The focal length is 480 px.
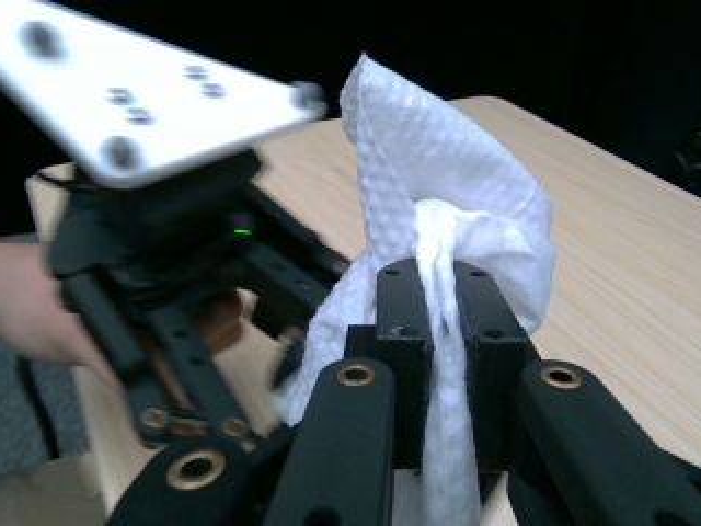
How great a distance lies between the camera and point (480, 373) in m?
0.074

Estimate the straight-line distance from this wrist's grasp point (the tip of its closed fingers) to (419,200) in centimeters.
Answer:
2.8

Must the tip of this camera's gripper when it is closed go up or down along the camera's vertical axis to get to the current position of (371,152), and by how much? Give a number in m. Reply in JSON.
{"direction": "up", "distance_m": 0.033}

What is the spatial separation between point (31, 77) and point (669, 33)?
1738 mm

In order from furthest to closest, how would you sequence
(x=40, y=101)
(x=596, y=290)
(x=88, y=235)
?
(x=596, y=290), (x=88, y=235), (x=40, y=101)

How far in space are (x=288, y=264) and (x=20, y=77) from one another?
9.4 centimetres

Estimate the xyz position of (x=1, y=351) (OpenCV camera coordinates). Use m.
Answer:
(-0.780, 0.199, 1.116)

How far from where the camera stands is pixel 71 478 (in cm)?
34.7

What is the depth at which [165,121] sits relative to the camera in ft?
0.370

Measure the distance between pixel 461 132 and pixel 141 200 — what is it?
80 mm

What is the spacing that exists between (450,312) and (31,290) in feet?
0.554

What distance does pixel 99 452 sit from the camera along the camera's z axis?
9.64 inches

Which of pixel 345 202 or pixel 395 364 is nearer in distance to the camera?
pixel 395 364

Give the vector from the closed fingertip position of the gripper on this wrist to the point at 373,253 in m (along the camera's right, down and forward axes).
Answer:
(-0.011, -0.009, 0.000)

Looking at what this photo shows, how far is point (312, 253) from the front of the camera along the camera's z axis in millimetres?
180

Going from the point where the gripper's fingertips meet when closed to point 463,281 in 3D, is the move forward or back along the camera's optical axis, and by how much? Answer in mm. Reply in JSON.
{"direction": "back", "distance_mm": 18}

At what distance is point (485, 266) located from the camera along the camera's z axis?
113mm

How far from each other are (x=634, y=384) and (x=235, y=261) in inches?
10.50

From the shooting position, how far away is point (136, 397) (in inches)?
5.47

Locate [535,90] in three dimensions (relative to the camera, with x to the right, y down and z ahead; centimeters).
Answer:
(52.1, -48.4, 130.0)

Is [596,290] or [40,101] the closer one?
[40,101]

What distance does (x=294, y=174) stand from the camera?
48.0 centimetres

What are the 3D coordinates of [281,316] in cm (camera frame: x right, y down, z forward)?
(-2.6, 2.1, 18.7)

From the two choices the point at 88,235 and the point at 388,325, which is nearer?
the point at 388,325

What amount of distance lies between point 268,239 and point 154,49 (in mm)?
78

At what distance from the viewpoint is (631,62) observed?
4.620 ft

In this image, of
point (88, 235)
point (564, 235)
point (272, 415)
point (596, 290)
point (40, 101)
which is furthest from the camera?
point (564, 235)
